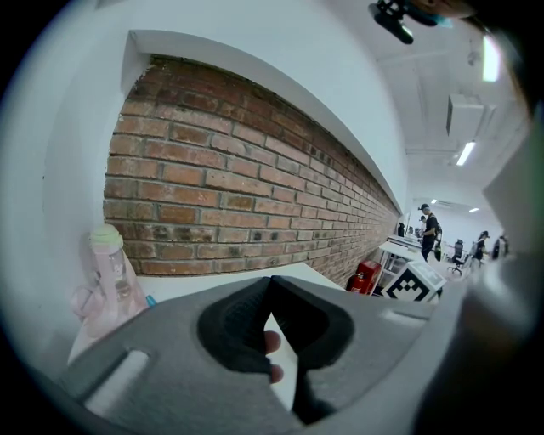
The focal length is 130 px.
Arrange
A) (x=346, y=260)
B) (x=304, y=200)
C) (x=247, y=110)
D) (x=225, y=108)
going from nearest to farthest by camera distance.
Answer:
1. (x=225, y=108)
2. (x=247, y=110)
3. (x=304, y=200)
4. (x=346, y=260)

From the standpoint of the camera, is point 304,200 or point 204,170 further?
point 304,200

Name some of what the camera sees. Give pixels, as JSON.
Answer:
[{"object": "pink bottle", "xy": [105, 276]}]

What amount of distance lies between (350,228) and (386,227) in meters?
1.81

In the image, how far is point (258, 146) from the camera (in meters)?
0.42

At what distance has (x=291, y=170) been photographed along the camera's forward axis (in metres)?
0.51

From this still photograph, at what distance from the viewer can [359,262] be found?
1.31 metres

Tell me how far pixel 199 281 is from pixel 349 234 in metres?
1.05

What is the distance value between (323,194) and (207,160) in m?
0.56

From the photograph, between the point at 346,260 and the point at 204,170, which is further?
the point at 346,260

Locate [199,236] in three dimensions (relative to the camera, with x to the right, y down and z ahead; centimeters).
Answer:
(-22.8, 6.7, 36.8)

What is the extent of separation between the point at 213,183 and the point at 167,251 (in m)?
0.26

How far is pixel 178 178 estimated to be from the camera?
1.011 feet

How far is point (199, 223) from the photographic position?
0.36m

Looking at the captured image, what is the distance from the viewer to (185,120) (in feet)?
0.91

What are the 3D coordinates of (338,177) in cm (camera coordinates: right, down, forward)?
(40.5, -23.2, 70.8)

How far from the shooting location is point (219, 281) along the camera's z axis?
1.268 ft

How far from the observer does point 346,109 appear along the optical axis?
1.351 feet
